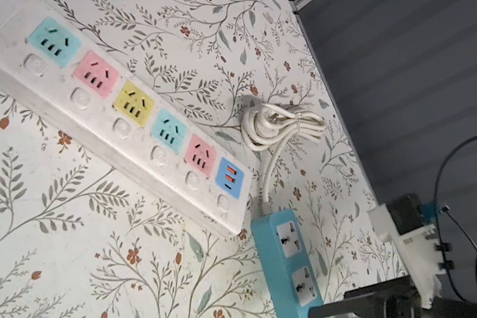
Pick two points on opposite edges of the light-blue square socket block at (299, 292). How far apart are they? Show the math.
Real span ≈ 5.5 cm
Opposite edges: (272, 300), (317, 287)
Span in pixels = √((317 - 272)² + (300 - 287)²) = 47 px
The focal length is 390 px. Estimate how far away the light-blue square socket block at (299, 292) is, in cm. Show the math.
Depth = focal length · real span / span in pixels = 390 · 5.5 / 47 = 45.6 cm
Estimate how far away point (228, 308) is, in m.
0.39
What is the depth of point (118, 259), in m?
0.33
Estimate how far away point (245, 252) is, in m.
0.43
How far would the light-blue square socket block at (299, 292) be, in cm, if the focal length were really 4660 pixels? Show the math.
Depth = focal length · real span / span in pixels = 4660 · 5.5 / 47 = 545.3 cm
